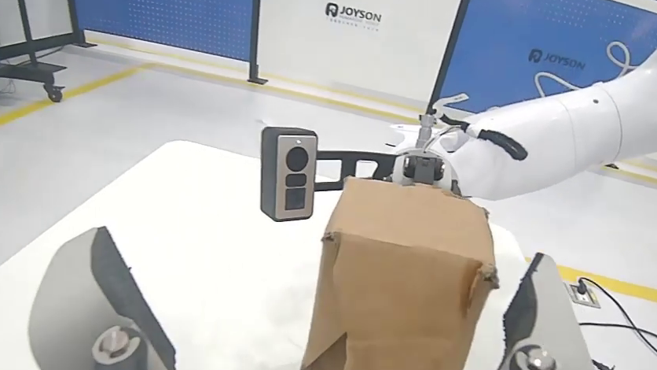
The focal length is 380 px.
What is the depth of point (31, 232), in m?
1.22
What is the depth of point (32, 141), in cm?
168.5
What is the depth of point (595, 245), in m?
1.88
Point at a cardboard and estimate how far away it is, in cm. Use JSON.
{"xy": [405, 281], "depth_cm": 15.6}
